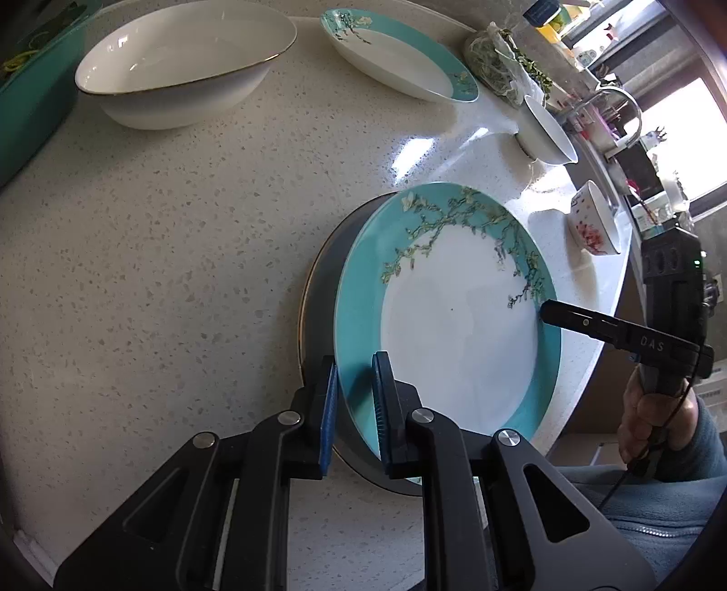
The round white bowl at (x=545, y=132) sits 0.294 m from the camera.
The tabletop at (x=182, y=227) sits 0.136 m from the camera.
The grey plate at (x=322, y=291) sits 0.150 m from the camera.
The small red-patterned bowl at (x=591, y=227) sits 0.314 m from the camera.
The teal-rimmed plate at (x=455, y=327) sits 0.169 m from the camera.
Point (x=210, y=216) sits 0.145 m from the camera.
